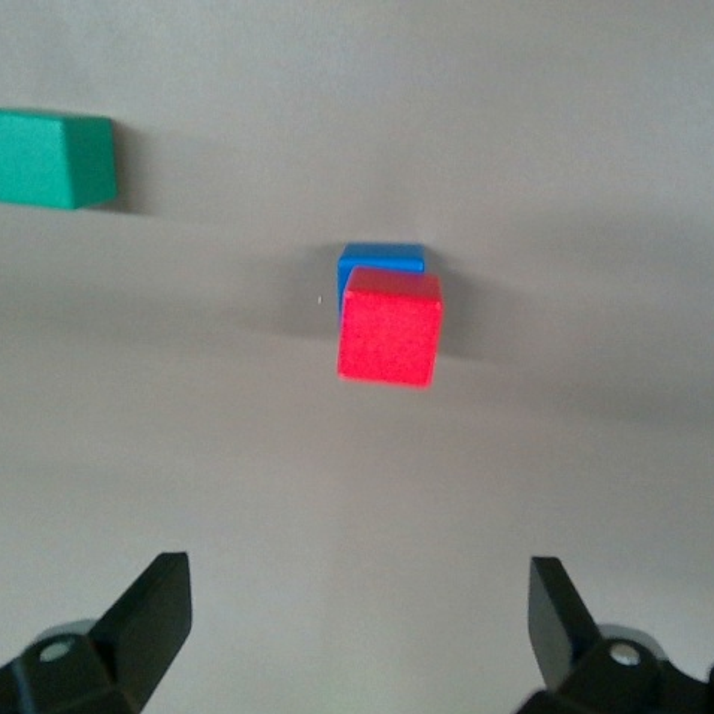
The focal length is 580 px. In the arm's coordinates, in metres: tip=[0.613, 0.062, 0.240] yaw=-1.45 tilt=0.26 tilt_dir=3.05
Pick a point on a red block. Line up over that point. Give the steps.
Red block: pixel (392, 317)
Where the gripper would land: (395, 374)
Gap right in the picture: about -0.001 m
Gap up in the picture: about 0.031 m
Picture right, in the arm's axes = (cos(yaw), sin(yaw)) = (cos(-1.45), sin(-1.45)) = (0.121, -0.993)
Picture up, in the arm's axes = (-sin(yaw), cos(yaw)) = (0.993, 0.121)
Move = gap right * picture right + gap up * picture up = -0.001 * (0.121, -0.993) + 0.031 * (0.993, 0.121) = (0.031, 0.005) m
New position = tip + move = (0.613, 0.062) + (0.031, 0.005) = (0.644, 0.067) m
Length of the move = sqrt(0.031^2 + 0.005^2) = 0.031 m
Lined up before moving (within 0.02 m)? 0.031 >= 0.02, so no
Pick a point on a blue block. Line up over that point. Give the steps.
Blue block: pixel (402, 257)
Where the gripper would land: (395, 374)
Gap right in the picture: about 0.002 m
Gap up in the picture: about 0.048 m
Picture right, in the arm's axes = (cos(yaw), sin(yaw)) = (cos(-1.45), sin(-1.45)) = (0.121, -0.993)
Picture up, in the arm's axes = (-sin(yaw), cos(yaw)) = (0.993, 0.121)
Move = gap right * picture right + gap up * picture up = 0.002 * (0.121, -0.993) + 0.048 * (0.993, 0.121) = (0.048, 0.004) m
New position = tip + move = (0.613, 0.062) + (0.048, 0.004) = (0.661, 0.066) m
Length of the move = sqrt(0.048^2 + 0.004^2) = 0.048 m
Lined up before moving (within 0.02 m)? 0.048 >= 0.02, so no
